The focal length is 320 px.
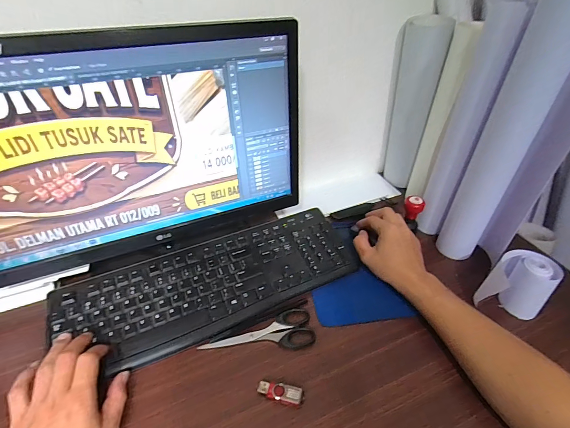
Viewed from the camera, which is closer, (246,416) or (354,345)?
(246,416)

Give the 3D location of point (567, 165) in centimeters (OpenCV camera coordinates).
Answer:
(59.7, -10.2, 65.9)

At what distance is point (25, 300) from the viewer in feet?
1.746

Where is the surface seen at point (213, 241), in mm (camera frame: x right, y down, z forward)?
(-119, 45, 538)

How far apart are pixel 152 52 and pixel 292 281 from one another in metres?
0.345

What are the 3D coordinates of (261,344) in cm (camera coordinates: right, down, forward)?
(-3.2, 17.5, 43.0)

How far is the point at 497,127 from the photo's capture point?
425mm

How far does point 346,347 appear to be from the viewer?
1.428ft

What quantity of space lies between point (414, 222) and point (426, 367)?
0.872ft

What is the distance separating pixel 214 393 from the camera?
0.389 m

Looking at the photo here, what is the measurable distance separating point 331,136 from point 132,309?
0.524 m

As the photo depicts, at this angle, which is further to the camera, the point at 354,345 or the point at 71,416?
the point at 354,345

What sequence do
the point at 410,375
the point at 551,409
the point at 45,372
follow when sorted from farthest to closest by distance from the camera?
the point at 410,375 > the point at 45,372 > the point at 551,409

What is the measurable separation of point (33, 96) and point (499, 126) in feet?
1.797

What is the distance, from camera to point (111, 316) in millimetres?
441

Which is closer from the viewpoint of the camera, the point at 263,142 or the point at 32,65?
the point at 32,65

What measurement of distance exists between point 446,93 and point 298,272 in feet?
1.254

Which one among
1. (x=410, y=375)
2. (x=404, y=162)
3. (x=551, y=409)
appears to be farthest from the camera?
(x=404, y=162)

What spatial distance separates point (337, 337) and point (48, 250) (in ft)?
1.298

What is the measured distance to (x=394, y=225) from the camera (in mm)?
504

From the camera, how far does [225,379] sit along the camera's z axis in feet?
1.311

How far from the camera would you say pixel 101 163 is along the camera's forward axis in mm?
389

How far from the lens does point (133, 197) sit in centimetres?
42.7
